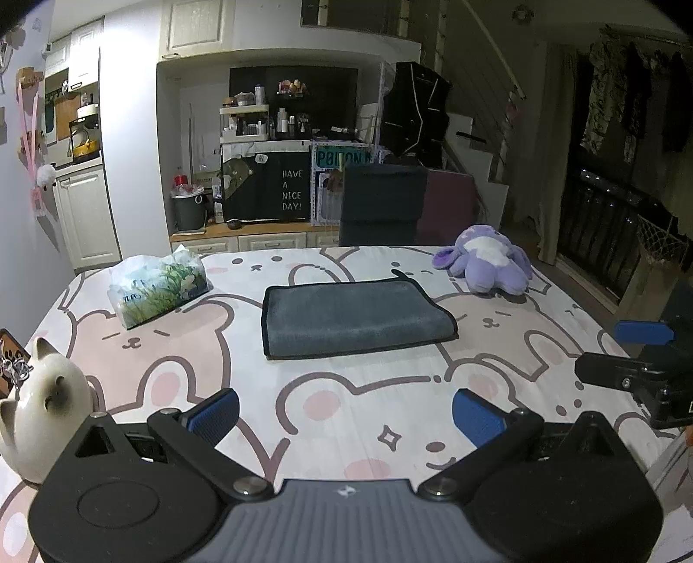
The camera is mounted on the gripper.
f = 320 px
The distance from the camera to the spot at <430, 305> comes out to 0.552 meters.
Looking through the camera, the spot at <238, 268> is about 0.647 meters away.
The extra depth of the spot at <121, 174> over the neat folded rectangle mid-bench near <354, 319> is 1.115 meters.
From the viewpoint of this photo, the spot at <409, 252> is 0.766 meters away.
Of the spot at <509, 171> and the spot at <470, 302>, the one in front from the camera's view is the spot at <470, 302>.
